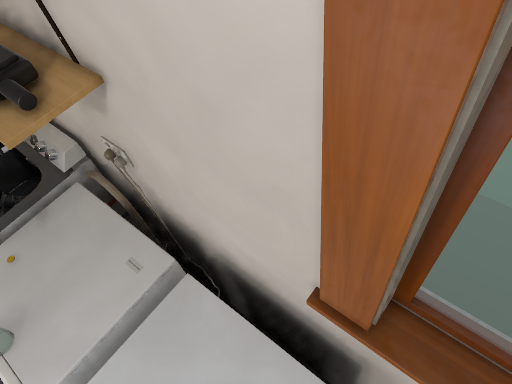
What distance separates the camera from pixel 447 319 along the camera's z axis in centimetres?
75.4

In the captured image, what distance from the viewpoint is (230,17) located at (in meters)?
0.407

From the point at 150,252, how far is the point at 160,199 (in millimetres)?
188

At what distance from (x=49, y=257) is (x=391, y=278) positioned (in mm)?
1193

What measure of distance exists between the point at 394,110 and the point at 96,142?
4.018 feet

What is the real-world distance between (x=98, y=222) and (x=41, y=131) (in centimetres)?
50.4

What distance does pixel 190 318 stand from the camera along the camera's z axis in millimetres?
1135

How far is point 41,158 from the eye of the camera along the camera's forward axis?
60.70 inches

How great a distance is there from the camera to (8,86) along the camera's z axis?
0.746 meters

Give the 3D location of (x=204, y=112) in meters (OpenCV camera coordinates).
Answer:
(-0.086, -0.133, 0.609)

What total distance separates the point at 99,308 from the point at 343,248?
90.5 cm

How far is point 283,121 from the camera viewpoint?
1.580 feet

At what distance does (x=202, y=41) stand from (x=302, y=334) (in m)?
1.173

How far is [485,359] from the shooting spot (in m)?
0.733

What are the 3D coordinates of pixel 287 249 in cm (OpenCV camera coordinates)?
(7.0, 12.9, 81.7)

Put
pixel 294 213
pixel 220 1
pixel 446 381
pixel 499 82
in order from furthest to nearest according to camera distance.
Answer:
pixel 446 381 → pixel 294 213 → pixel 220 1 → pixel 499 82

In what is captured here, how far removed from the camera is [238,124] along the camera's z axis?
0.564m

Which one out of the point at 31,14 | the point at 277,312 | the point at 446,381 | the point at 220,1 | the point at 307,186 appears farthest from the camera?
the point at 277,312

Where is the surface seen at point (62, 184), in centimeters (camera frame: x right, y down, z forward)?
(-78.8, -3.1, 148.8)

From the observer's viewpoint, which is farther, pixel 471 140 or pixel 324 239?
pixel 324 239

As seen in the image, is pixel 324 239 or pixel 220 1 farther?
pixel 324 239

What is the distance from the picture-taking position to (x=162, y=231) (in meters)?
1.784

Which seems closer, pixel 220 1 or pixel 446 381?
pixel 220 1
